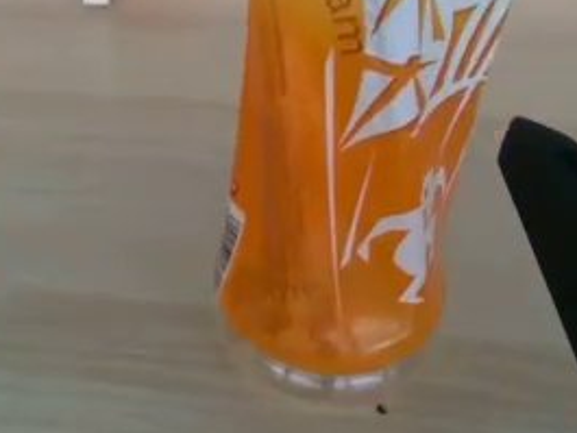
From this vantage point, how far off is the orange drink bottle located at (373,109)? approximately 6.2 in
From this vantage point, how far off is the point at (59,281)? approximately 10.4 in
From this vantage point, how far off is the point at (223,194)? approximately 12.2 in
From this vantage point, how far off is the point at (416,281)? approximately 7.9 in
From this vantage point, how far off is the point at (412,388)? approximately 9.5 in
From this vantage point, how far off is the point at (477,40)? approximately 6.2 in
